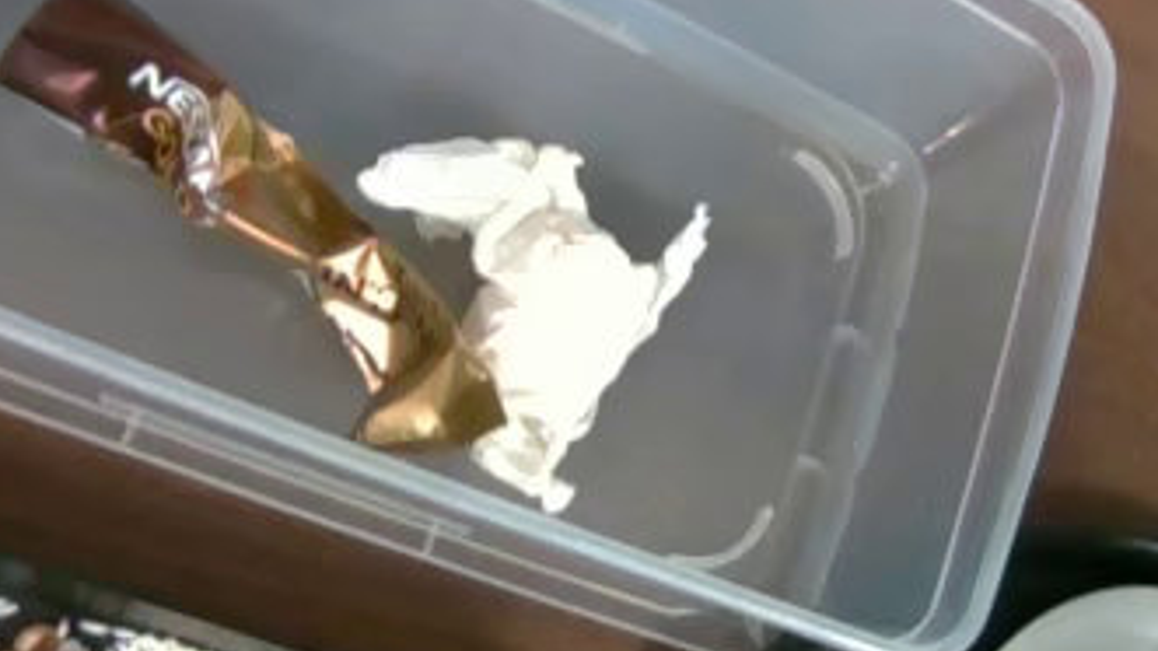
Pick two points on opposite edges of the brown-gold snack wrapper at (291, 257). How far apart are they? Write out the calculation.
Real span ≈ 14.4 cm
Edges: (39, 9), (473, 436)
Span in the image = √((473 − 39)² + (436 − 9)²) = 609 px
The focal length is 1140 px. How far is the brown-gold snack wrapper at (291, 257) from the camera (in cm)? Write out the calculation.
Distance from the camera = focal length × real span / span in the image = 1140 × 14.4 / 609 = 27.0 cm
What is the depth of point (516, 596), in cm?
33.6
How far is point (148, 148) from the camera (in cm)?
28.3
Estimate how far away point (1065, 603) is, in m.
0.396
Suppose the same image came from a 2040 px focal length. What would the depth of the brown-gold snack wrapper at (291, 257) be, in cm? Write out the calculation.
Distance from the camera = focal length × real span / span in the image = 2040 × 14.4 / 609 = 48.2 cm
